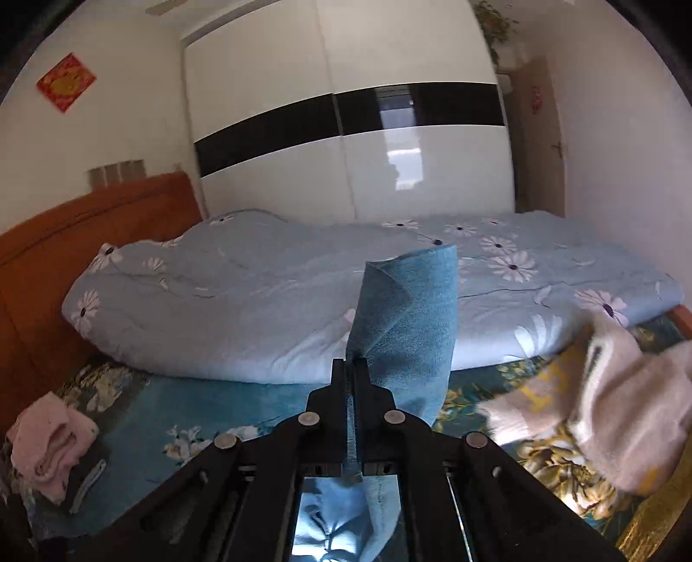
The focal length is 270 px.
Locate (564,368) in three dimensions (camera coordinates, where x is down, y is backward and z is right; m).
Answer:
(0.119, -0.321, 0.369)

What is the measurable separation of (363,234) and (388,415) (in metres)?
1.093

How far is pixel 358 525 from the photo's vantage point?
225 mm

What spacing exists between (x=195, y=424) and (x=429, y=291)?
49.7 cm

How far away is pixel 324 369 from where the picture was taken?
0.439m

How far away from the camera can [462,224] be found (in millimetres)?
1089

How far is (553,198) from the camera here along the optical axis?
2025 millimetres

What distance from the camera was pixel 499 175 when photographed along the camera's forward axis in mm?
1303

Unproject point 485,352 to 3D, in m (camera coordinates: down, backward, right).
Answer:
(0.089, -0.385, 0.231)

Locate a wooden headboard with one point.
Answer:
(87, 242)

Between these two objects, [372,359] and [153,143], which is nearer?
[372,359]

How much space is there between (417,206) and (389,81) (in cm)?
80.1

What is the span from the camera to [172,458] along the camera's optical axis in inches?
13.08

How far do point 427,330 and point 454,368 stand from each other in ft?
1.057

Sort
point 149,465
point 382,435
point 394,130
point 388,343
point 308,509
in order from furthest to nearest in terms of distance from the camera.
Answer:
point 394,130 > point 149,465 > point 308,509 > point 388,343 > point 382,435

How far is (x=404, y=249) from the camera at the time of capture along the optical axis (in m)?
0.892

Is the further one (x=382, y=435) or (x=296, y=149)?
(x=296, y=149)

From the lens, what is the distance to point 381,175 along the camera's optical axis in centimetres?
144.0
